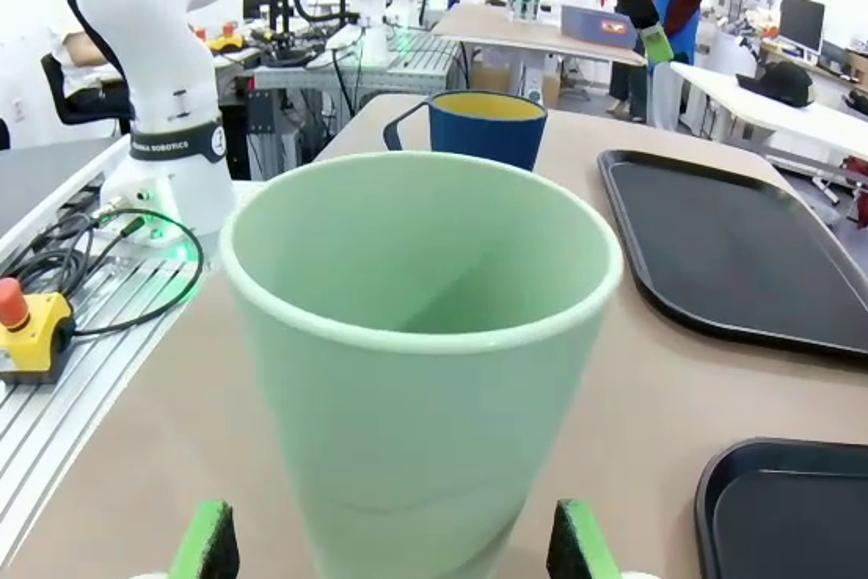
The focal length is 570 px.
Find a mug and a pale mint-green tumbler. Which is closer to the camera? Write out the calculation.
Mug: pixel (477, 124), depth ≈ 32.2 cm
Pale mint-green tumbler: pixel (423, 291), depth ≈ 17.6 cm
Compare the depths: 17.6 < 32.2
Closer: pale mint-green tumbler
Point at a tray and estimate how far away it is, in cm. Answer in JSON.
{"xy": [729, 254], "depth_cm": 44.1}
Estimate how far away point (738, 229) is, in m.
0.48
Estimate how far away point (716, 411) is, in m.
0.30
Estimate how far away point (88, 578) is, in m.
0.21
